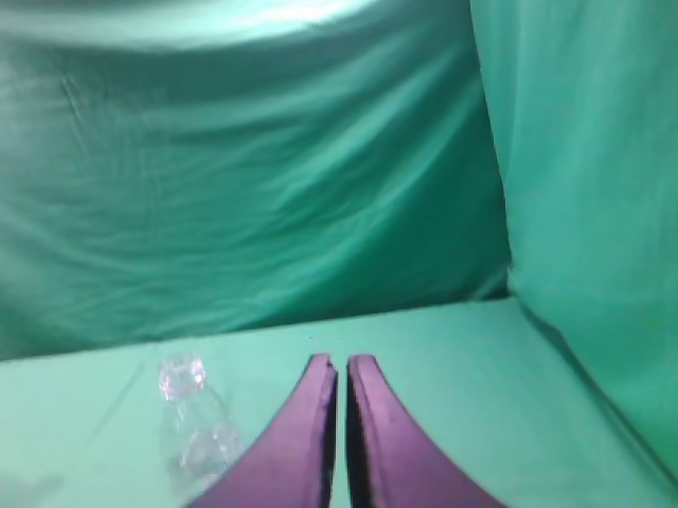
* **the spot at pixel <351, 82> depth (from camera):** 26.3in
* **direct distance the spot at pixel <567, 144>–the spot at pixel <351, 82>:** 12.2in
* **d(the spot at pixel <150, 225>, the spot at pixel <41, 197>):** 6.3in
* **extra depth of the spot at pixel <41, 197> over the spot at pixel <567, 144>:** 12.2in
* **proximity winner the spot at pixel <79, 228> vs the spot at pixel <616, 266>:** the spot at pixel <616, 266>
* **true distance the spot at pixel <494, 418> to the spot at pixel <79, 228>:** 24.5in
